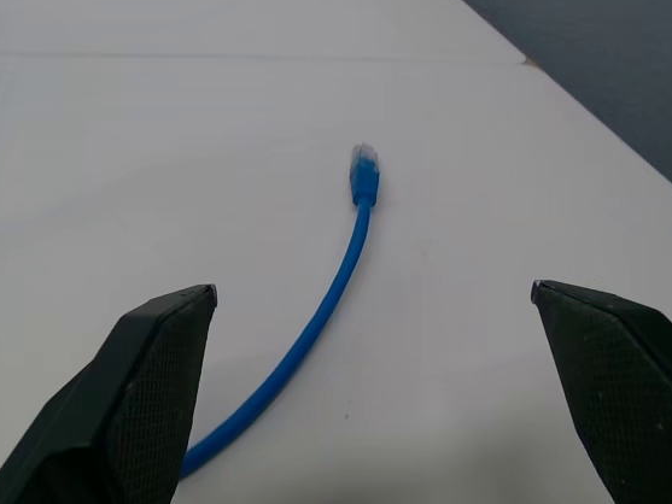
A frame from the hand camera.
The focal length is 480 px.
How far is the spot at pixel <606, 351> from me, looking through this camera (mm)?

The spot at pixel <606, 351> sits about 76 mm away.

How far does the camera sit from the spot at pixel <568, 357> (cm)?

The camera is 8.8 cm from the spot at pixel <568, 357>.

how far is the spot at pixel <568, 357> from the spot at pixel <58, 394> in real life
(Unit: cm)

I get 8.4 cm.

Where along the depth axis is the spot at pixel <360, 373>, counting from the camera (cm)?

Looks like 14.5 cm.

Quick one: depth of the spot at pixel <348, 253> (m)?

0.173 m or so.

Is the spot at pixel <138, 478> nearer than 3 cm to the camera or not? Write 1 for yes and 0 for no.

0

